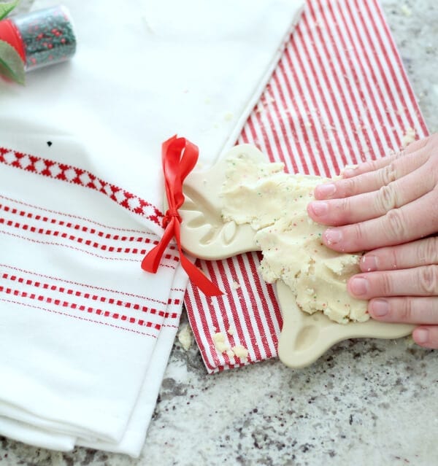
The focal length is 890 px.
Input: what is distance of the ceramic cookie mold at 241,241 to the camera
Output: The depth is 0.565 m.
